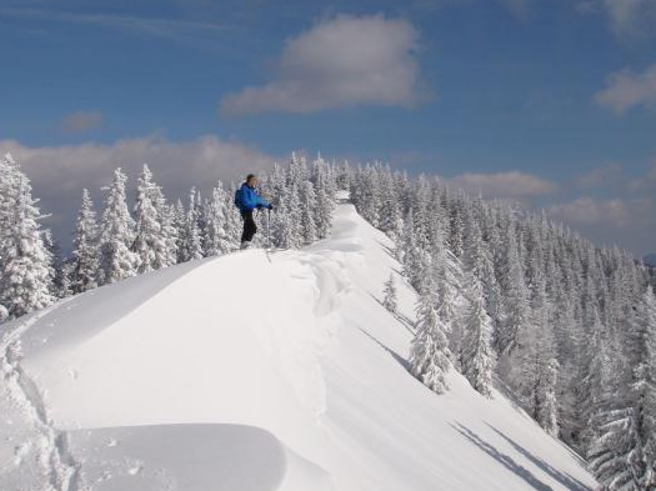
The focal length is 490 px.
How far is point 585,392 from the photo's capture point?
58.0 metres

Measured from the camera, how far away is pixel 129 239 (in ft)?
117

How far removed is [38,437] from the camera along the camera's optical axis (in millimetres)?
7153

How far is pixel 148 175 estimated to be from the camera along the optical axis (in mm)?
38181

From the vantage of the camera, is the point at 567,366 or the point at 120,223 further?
the point at 567,366

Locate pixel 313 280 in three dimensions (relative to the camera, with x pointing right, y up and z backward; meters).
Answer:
(-0.68, -1.50, -21.52)

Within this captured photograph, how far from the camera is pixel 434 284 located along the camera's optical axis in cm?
4415

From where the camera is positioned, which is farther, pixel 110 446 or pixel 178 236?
pixel 178 236

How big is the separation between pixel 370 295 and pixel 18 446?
50199 millimetres

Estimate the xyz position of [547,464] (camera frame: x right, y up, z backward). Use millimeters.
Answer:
(16011, -15941, -37615)

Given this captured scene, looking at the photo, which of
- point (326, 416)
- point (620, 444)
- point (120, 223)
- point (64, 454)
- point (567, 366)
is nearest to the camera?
point (64, 454)

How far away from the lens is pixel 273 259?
18.7 metres

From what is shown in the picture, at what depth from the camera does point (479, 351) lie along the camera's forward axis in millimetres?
49581

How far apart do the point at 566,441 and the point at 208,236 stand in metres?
46.2

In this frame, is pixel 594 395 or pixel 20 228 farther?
pixel 594 395

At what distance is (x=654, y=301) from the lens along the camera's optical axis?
23.9 metres

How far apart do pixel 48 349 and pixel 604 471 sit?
82.2 ft

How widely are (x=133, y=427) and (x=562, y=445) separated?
51.9 m

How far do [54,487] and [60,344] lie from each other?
396 cm

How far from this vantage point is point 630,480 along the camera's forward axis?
76.1 feet

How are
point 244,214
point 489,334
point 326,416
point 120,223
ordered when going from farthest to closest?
point 489,334 > point 120,223 > point 244,214 > point 326,416

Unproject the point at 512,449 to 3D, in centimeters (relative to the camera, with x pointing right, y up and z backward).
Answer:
(1238, -1366, -3446)

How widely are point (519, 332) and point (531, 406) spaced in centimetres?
1305
